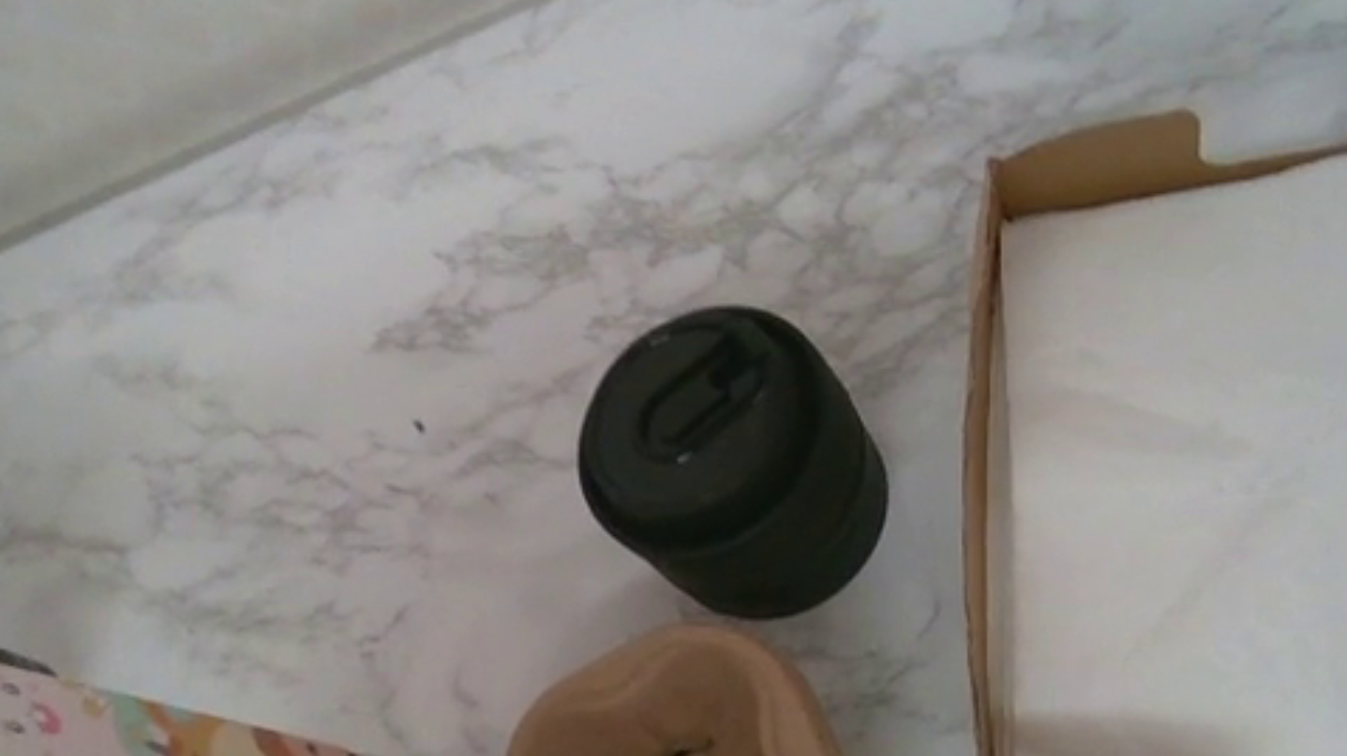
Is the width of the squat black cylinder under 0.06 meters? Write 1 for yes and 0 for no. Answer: 0
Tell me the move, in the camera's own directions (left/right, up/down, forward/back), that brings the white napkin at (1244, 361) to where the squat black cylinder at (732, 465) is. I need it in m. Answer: 0.158 meters to the left, 0.032 meters down, 0.004 meters back.
